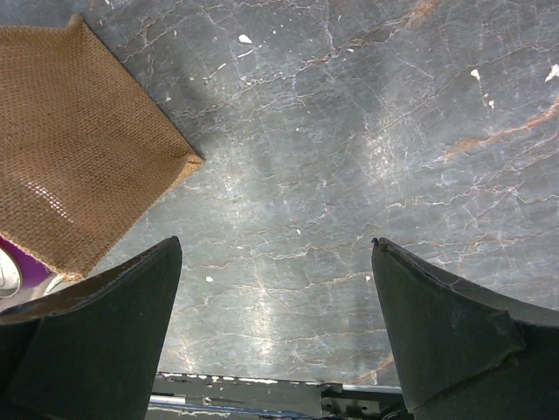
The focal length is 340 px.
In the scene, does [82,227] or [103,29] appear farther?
[103,29]

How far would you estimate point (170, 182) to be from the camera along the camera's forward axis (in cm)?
24.4

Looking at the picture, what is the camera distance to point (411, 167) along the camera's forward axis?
265mm

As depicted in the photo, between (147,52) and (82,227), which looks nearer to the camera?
(82,227)

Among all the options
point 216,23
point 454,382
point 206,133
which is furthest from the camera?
point 206,133

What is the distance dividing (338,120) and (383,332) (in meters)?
0.221

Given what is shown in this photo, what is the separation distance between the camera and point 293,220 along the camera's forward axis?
0.992ft

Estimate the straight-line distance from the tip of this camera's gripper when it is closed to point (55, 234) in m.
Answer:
0.106

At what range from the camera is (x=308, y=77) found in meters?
0.247

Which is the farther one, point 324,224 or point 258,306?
point 258,306

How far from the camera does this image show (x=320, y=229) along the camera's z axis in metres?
0.303

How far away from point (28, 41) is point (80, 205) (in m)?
0.118

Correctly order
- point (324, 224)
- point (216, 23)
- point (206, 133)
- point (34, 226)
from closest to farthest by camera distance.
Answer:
1. point (34, 226)
2. point (216, 23)
3. point (206, 133)
4. point (324, 224)

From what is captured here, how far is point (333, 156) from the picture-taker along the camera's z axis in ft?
0.887

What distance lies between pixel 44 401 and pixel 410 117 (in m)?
0.254

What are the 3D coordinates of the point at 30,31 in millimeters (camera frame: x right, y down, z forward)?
(-153, -111, 208)

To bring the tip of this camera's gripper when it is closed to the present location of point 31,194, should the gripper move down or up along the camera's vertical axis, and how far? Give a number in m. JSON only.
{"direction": "up", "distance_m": 0.025}

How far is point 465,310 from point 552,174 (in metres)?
0.242

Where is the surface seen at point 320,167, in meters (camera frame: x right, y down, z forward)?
(0.034, -0.035, 0.276)

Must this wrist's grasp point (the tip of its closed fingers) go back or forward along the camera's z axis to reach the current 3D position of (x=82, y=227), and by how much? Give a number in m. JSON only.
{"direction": "forward", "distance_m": 0.024}

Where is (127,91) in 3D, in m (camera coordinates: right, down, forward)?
(-0.116, -0.091, 0.259)

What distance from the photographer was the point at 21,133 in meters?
0.184

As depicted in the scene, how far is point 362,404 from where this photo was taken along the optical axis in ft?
1.261

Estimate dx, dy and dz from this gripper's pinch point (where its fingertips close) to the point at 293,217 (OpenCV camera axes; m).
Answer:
(0.014, -0.011, 0.152)

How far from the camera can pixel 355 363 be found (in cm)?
37.2

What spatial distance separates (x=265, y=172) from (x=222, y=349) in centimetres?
22.9

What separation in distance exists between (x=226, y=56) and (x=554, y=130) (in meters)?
0.239
